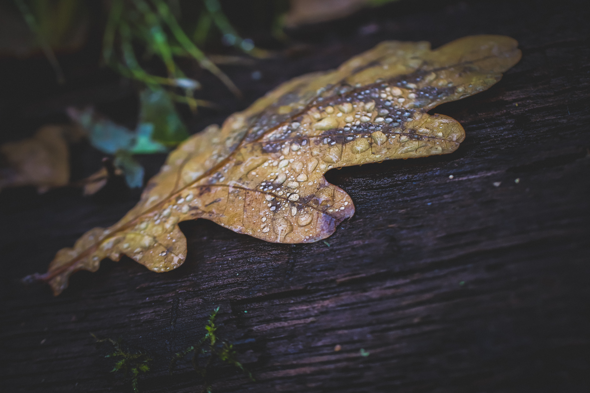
In reality, the green leaf near <161, 117> is 0.01 m wide.
The longest side of the fallen leaf fragment near <297, 152> is approximately 0.10 m.
Looking at the fallen leaf fragment near <297, 152> and the green leaf near <161, 117>, what sits nearer the lens is the fallen leaf fragment.
